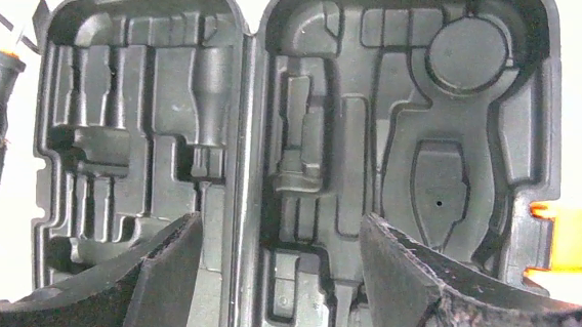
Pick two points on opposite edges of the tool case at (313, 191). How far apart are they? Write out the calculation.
True size: about 29.3 cm
Edge pixels: (38, 191), (558, 191)
Size in pixels = 558 - 38 = 520 px
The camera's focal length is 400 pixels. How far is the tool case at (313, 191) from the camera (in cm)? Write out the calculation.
Distance from the camera = focal length * true size / size in pixels = 400 * 29.3 / 520 = 22.5 cm
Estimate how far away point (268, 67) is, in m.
0.214
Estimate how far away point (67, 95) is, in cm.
26.1
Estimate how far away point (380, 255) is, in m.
0.119
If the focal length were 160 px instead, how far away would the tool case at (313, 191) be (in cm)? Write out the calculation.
Distance from the camera = focal length * true size / size in pixels = 160 * 29.3 / 520 = 9.0 cm
